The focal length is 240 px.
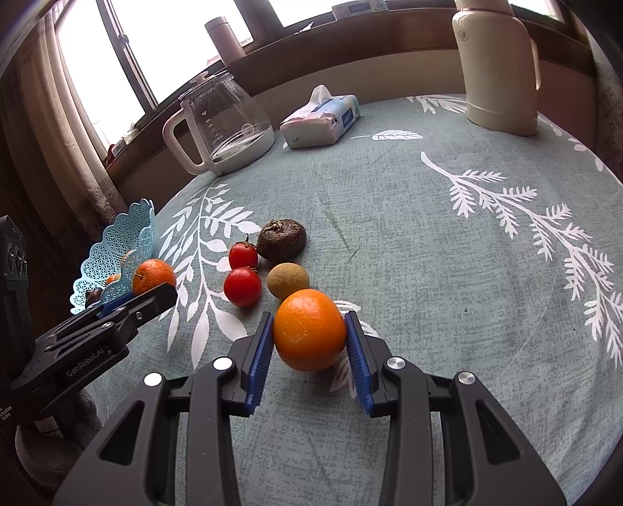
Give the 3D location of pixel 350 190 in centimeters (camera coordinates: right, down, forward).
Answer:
(4.0, -6.6, 23.0)

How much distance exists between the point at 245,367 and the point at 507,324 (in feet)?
0.442

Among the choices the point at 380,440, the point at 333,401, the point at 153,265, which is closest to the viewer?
the point at 380,440

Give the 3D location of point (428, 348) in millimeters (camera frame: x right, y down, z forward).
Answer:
(63, 49, 110)

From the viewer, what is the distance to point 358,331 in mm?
101

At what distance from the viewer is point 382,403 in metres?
0.062

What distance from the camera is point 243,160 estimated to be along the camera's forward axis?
1.363 ft

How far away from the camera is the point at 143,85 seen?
578 millimetres

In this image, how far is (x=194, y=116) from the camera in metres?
0.350

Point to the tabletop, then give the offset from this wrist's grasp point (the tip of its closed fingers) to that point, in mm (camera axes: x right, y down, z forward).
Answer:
[448, 273], offset (86, -26, 5)

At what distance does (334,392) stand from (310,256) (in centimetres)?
10.7

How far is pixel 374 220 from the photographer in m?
0.191

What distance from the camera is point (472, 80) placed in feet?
0.694

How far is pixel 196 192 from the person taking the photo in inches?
16.15

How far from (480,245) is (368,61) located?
51.6 cm

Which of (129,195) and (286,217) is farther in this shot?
(129,195)

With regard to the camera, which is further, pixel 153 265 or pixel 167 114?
pixel 167 114

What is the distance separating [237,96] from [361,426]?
494mm
